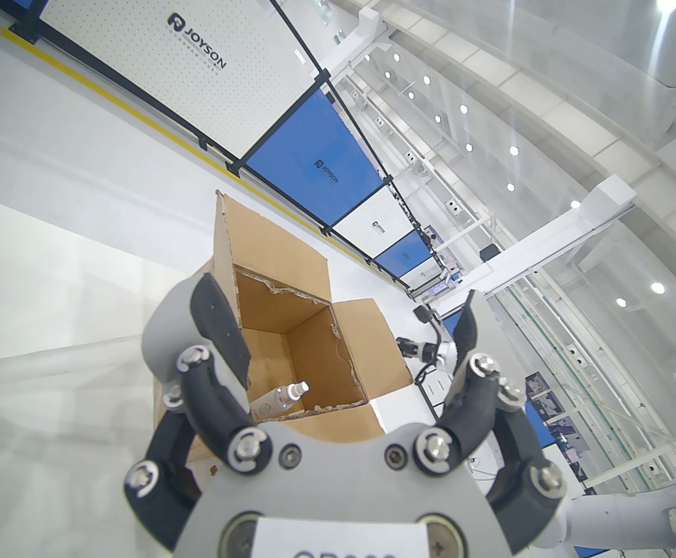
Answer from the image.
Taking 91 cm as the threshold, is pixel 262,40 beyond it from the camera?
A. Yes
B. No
A. Yes
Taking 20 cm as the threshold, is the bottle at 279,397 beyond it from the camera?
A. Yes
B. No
A. Yes
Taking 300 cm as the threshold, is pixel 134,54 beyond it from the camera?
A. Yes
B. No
B. No
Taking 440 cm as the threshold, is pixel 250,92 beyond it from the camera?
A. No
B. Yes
A. No
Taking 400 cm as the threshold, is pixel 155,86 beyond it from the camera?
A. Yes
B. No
B. No
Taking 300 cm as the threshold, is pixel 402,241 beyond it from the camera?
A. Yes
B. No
A. Yes
